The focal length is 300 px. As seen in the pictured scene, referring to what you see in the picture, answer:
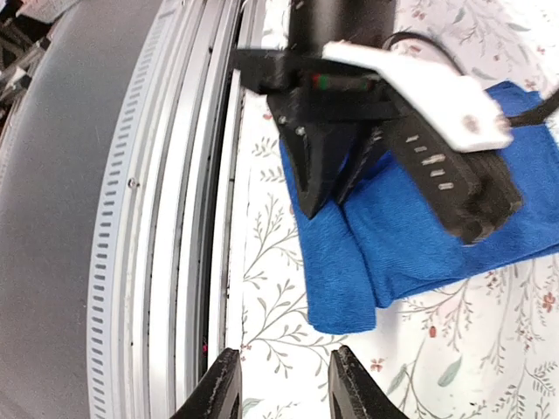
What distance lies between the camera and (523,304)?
6.28 inches

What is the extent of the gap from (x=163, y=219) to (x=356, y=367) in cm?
22.1

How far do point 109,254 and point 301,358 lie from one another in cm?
20.4

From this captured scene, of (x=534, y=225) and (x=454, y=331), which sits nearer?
(x=534, y=225)

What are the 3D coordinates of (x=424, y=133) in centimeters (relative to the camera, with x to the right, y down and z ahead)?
(4.7, -2.4, 8.8)

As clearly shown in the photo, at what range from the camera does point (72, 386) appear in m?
0.235

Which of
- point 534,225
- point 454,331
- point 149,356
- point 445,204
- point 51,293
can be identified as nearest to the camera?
point 445,204

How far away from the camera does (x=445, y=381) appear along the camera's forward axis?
0.162 m

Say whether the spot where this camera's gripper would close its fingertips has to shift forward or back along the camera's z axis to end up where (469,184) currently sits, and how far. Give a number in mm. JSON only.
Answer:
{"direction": "back", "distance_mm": 17}

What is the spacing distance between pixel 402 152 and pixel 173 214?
0.208 meters

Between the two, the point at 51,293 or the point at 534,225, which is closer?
the point at 534,225

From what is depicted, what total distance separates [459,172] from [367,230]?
0.105 m

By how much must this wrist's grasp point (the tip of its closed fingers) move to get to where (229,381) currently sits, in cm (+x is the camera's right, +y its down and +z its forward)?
(-1.7, 0.2, -1.2)

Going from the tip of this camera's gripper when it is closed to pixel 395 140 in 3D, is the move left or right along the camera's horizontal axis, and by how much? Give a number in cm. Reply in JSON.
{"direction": "right", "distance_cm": 4.0}

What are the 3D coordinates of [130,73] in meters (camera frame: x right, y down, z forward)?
(-0.196, -0.174, 0.327)

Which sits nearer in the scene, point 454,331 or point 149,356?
point 454,331

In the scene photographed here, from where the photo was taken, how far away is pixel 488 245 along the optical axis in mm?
159

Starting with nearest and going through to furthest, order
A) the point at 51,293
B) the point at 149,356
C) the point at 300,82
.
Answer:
the point at 300,82 → the point at 149,356 → the point at 51,293

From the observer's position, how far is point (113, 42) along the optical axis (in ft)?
1.214

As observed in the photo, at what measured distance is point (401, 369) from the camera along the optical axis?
174 mm

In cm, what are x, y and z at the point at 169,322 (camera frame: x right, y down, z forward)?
(-9.5, 9.7, 22.7)

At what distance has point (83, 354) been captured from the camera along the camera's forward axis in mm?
240

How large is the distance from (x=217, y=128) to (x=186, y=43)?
0.460 ft

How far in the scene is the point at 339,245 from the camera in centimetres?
17.3

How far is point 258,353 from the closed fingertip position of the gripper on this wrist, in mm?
124

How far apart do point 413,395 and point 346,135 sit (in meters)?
0.180

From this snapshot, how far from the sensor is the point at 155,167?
27.1 centimetres
